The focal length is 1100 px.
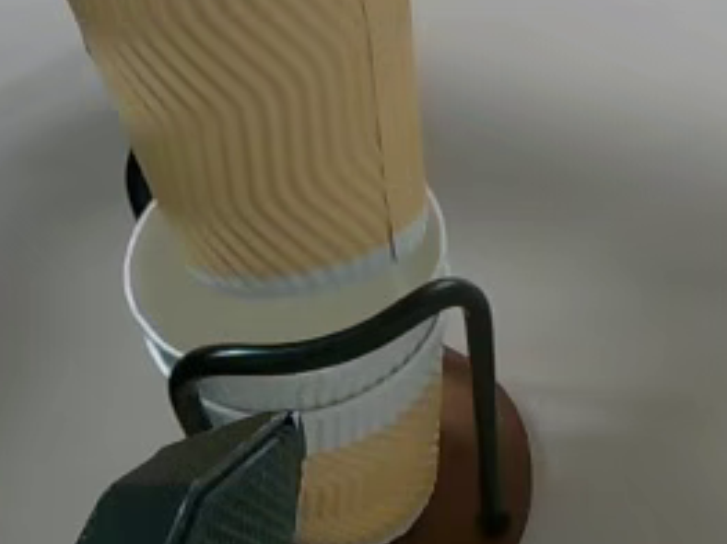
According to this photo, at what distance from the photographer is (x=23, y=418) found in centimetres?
36.8

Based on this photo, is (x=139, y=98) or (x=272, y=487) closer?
(x=272, y=487)

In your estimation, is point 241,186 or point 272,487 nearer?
point 272,487

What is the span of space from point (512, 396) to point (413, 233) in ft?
0.412

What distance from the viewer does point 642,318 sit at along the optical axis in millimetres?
362

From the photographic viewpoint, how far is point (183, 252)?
239mm

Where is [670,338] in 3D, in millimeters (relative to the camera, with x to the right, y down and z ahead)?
(103, 22, 356)

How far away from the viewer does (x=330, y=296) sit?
235 mm

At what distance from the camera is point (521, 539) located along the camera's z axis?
1.032 feet

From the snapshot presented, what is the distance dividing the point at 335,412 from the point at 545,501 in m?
0.109

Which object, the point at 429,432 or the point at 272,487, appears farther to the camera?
the point at 429,432

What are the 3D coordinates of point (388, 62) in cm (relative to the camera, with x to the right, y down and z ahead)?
(0.5, -4.0, 21.1)

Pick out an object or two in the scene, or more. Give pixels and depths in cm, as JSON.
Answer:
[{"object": "top cup", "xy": [244, 42], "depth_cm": 19.3}]

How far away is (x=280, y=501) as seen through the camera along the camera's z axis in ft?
0.325

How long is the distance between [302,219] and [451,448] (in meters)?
0.133

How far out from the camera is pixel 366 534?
29.2 cm

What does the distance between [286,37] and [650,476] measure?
19.2 centimetres

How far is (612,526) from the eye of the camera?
313 mm
